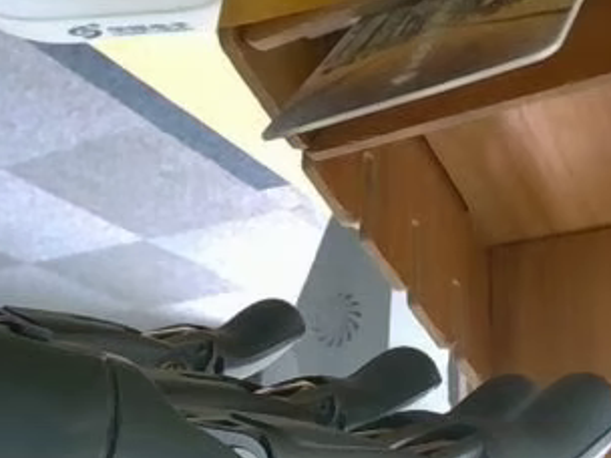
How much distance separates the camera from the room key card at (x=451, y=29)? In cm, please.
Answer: 14.5cm or so.
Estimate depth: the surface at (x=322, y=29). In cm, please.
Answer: It's about 18.2cm away.
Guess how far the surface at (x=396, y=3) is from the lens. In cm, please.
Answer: Maybe 16.9cm.
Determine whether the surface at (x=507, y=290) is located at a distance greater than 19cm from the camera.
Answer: Yep.
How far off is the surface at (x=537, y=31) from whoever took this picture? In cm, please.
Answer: The camera is 12.4cm from the surface at (x=537, y=31).
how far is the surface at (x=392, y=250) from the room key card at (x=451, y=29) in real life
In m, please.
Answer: That's roughly 0.090m.
